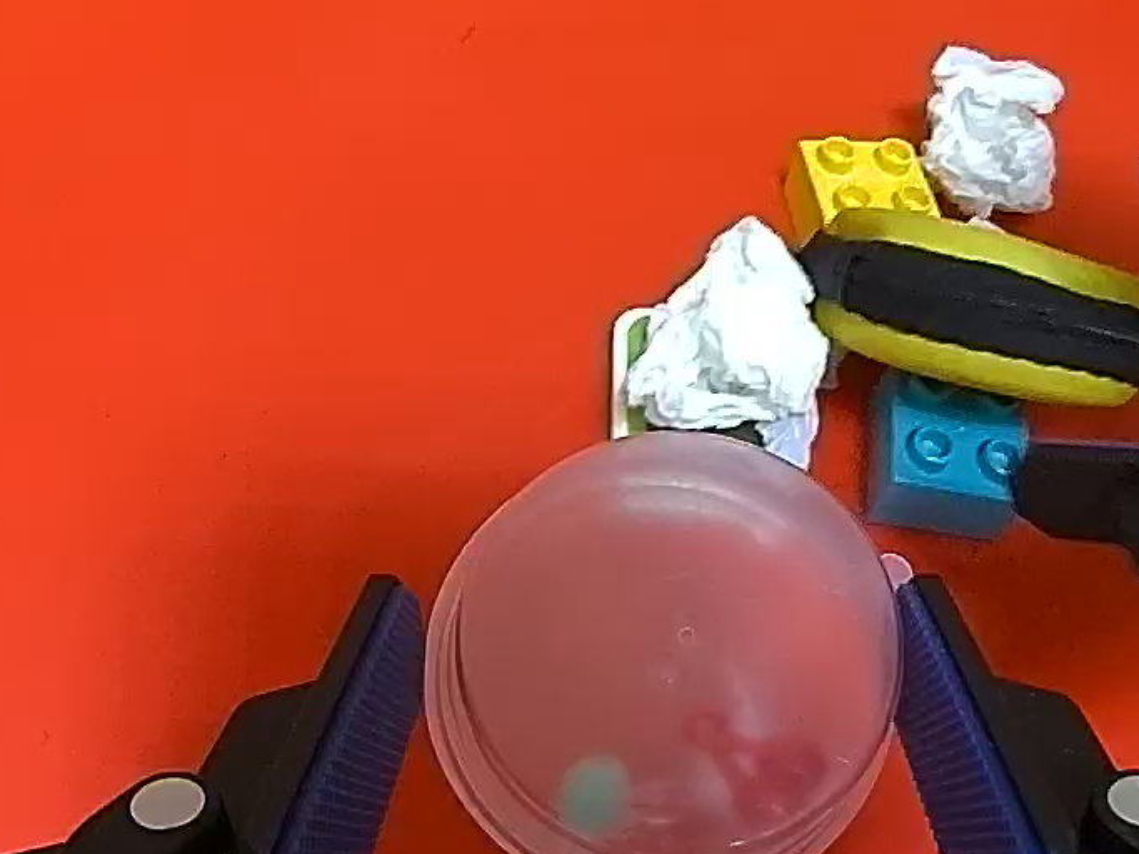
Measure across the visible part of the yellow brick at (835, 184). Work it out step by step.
True size ≈ 3.5 cm
Edge pixels: (787, 196), (920, 163)
Apparent size = sqrt((920 - 787)^2 + (196 - 163)^2) = 137 px
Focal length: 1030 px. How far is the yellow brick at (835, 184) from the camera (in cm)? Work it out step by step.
Distance = focal length * true size / apparent size = 1030 * 3.5 / 137 = 26.3 cm
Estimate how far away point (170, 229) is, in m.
0.234
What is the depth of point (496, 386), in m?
0.220
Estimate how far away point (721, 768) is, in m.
0.111
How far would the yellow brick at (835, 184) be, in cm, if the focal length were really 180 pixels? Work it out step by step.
Distance = focal length * true size / apparent size = 180 * 3.5 / 137 = 4.6 cm
